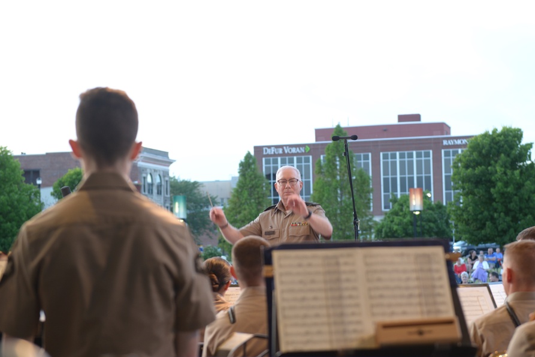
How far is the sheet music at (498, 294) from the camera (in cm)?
533.6
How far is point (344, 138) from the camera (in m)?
8.086
